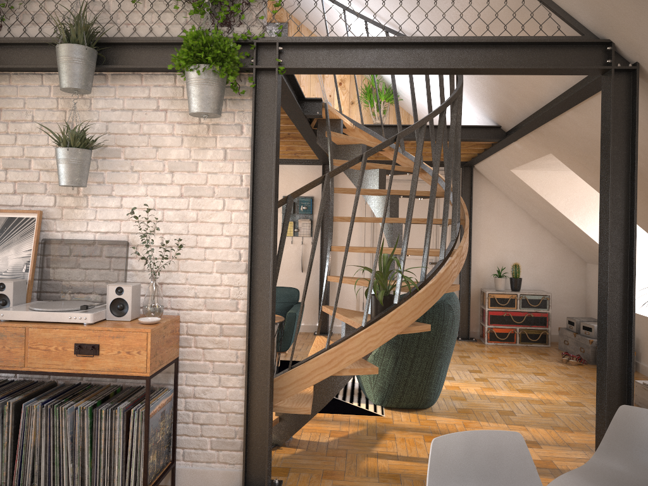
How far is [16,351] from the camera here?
2791 mm

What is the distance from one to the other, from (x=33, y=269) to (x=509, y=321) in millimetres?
5886

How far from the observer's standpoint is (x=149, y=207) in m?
3.22

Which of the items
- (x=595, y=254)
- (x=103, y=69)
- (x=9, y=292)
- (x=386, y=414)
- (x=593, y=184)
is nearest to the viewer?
(x=9, y=292)

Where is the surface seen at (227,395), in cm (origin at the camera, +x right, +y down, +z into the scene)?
(-55, 100, 317)

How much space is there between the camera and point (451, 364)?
620 centimetres

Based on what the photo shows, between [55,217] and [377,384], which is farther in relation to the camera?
[377,384]

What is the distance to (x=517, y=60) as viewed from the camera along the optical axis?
3034mm

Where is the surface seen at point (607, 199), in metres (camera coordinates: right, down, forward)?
(1.50, -0.11, 2.96)

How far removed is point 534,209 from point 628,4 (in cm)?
483

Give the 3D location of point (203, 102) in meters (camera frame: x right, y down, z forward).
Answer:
(-0.63, -0.61, 2.94)

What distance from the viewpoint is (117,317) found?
295 cm

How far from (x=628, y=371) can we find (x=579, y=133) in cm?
195

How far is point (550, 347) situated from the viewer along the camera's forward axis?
23.8 ft

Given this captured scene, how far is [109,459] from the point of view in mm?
2760

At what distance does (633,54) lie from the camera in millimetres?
2904

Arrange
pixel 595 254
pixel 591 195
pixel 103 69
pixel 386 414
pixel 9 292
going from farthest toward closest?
pixel 595 254, pixel 591 195, pixel 386 414, pixel 103 69, pixel 9 292

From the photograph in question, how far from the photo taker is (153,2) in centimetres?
324

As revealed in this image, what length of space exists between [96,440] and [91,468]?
15 centimetres

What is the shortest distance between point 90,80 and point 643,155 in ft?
11.5

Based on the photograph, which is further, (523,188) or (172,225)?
(523,188)

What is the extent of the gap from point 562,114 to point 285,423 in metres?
2.97

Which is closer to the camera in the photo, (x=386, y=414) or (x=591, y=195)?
(x=386, y=414)
